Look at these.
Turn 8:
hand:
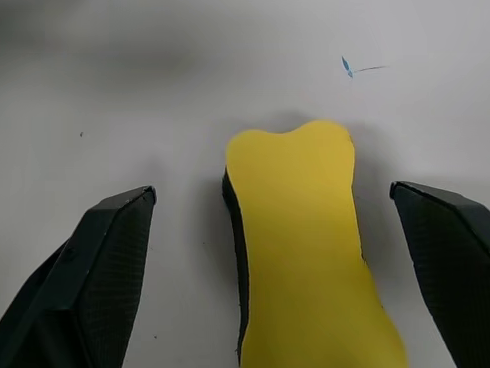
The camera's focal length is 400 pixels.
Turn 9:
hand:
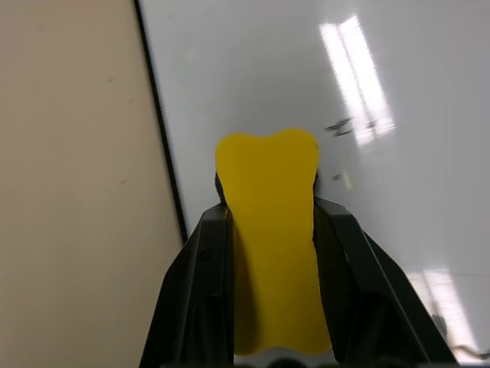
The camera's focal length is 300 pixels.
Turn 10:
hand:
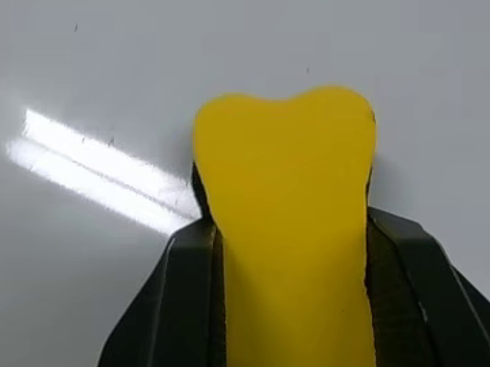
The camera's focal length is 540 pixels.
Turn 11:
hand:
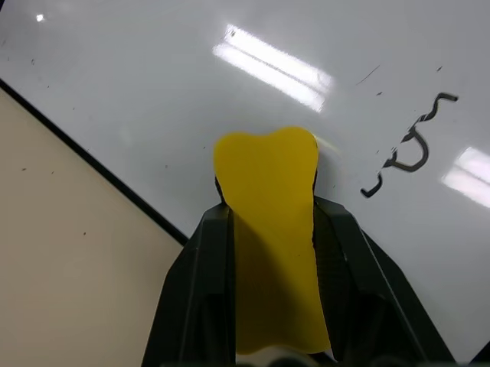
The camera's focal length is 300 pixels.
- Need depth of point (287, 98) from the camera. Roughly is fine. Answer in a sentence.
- Point (287, 98) lies at roughly 119 mm from the camera.
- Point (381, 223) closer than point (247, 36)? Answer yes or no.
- yes
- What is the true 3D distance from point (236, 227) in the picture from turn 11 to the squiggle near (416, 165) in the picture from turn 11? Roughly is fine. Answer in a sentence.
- The actual distance between point (236, 227) in the picture from turn 11 and the squiggle near (416, 165) in the picture from turn 11 is close to 67 mm.
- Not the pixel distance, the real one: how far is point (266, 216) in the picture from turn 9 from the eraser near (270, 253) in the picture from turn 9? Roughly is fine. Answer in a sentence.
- Point (266, 216) in the picture from turn 9 and the eraser near (270, 253) in the picture from turn 9 sit about 10 mm from each other.
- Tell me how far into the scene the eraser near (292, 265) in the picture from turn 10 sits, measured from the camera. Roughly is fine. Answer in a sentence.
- From where the picture was taken, the eraser near (292, 265) in the picture from turn 10 is about 92 mm away.
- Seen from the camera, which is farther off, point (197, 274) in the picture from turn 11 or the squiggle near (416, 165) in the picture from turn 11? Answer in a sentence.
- Seen from the camera, of point (197, 274) in the picture from turn 11 and the squiggle near (416, 165) in the picture from turn 11 the further one is the squiggle near (416, 165) in the picture from turn 11.
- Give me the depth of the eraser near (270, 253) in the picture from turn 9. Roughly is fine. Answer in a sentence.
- Looking through the camera, the eraser near (270, 253) in the picture from turn 9 is about 85 mm away.
